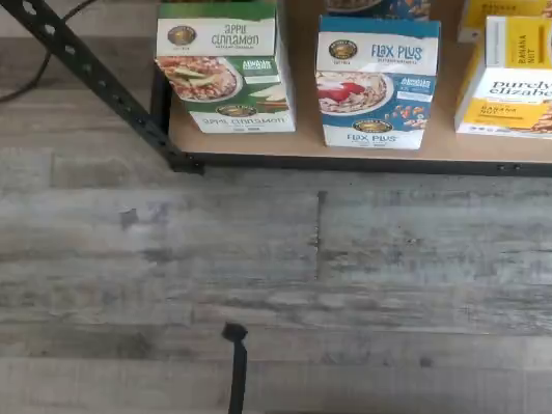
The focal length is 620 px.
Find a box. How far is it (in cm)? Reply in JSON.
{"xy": [376, 64], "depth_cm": 63.6}
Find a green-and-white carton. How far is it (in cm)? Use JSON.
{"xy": [221, 54], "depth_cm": 64.5}
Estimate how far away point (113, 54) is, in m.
0.947
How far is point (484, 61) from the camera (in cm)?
64.8
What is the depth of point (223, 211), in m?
0.915
